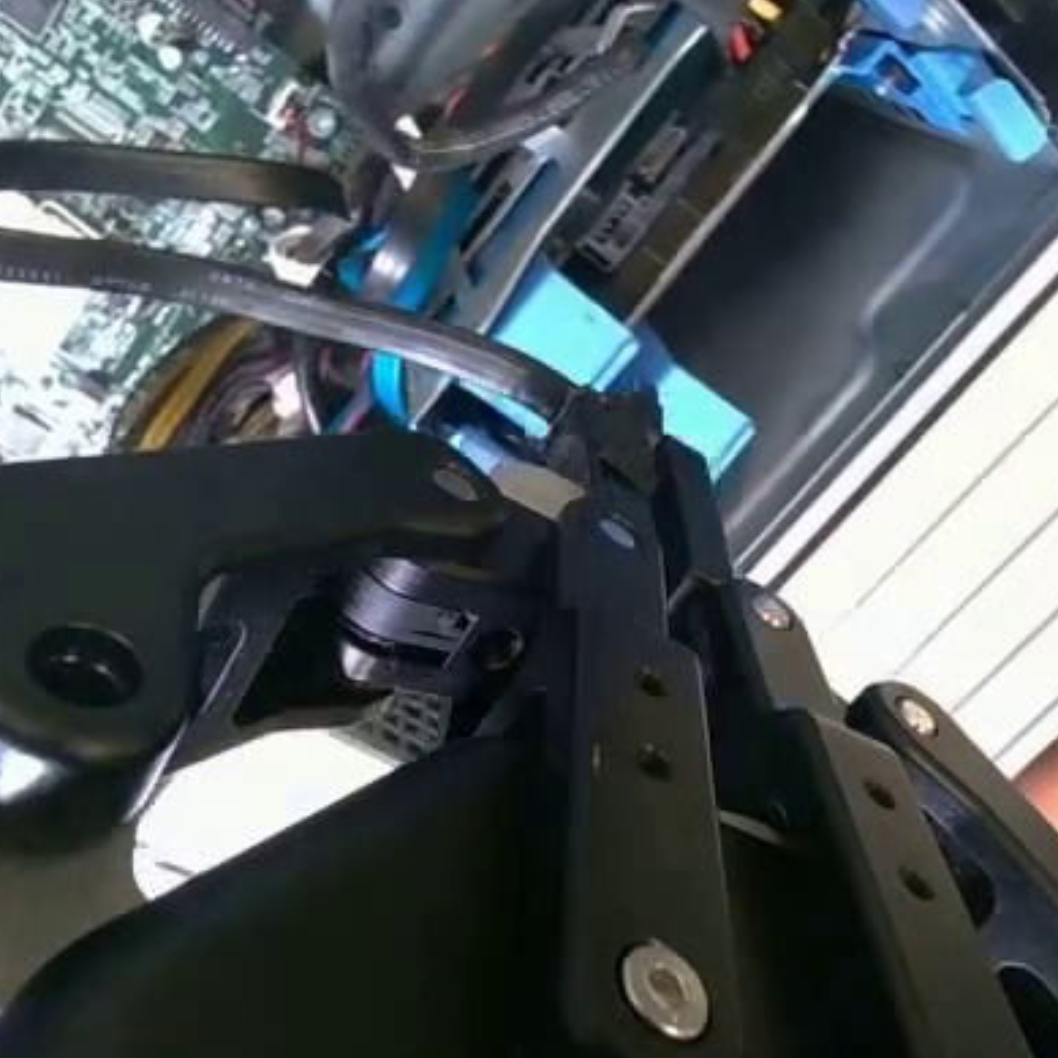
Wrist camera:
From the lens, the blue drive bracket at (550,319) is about 18.8 centimeters away.
